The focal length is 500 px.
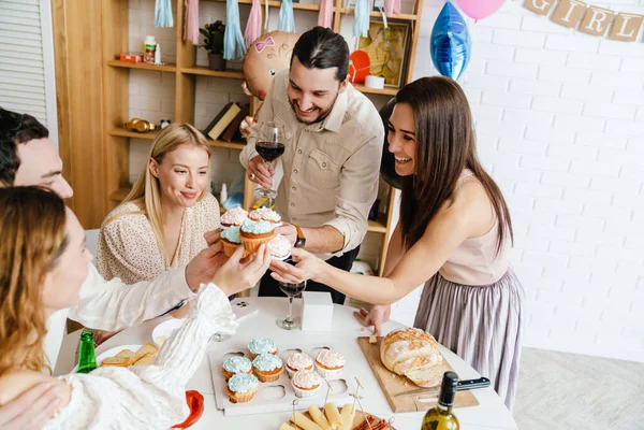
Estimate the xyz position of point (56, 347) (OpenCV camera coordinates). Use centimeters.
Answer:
(-92, 46, 172)

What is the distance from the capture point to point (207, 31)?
358 centimetres

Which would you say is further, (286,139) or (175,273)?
(286,139)

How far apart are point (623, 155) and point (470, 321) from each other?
2.20m

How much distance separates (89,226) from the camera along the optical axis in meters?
3.80

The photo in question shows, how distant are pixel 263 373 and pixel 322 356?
21cm

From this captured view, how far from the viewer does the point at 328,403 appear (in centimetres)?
140

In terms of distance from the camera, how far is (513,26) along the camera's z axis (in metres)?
3.29

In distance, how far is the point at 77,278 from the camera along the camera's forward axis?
1110 mm

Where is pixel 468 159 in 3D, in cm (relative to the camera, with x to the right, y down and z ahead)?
(55, -21, 189)

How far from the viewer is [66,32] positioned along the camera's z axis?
322 centimetres

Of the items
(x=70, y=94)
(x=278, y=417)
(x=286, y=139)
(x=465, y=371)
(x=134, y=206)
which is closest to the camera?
(x=278, y=417)

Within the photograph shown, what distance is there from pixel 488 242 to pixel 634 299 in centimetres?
247

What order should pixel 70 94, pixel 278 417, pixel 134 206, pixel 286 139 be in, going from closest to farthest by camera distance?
pixel 278 417 < pixel 134 206 < pixel 286 139 < pixel 70 94

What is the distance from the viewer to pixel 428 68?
3.49 m

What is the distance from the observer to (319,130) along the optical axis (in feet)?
8.12

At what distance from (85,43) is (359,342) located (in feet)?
9.41

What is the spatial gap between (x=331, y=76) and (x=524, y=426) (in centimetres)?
227

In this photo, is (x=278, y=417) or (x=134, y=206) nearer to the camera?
(x=278, y=417)

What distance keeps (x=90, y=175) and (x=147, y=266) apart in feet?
6.06

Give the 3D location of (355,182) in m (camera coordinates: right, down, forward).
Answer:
(0.17, -0.16, 2.44)

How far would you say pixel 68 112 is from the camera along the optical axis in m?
3.39
